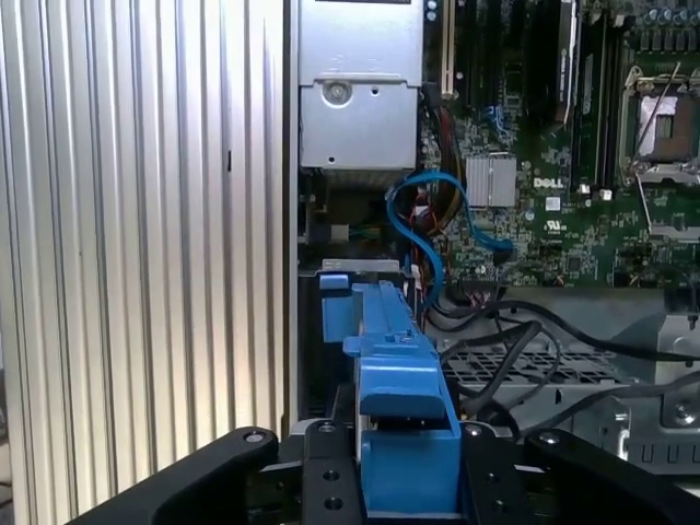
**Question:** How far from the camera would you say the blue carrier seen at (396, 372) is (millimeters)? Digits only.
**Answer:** 106

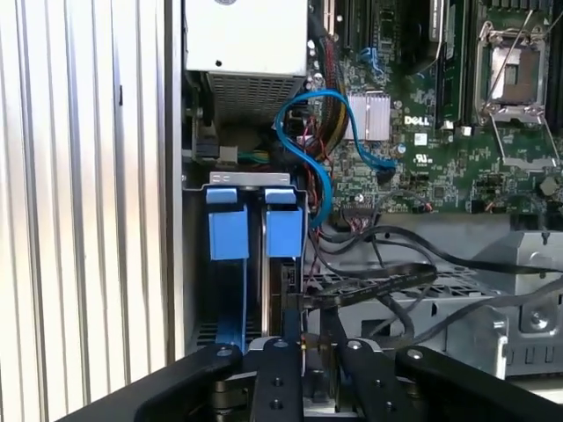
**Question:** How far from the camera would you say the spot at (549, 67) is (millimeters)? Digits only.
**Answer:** 356

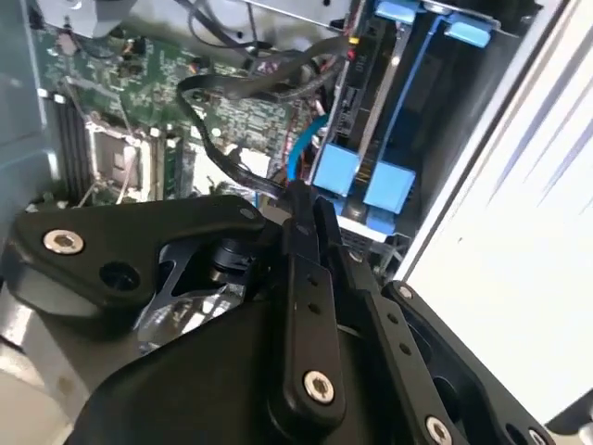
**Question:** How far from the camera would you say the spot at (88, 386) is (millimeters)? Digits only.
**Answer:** 62

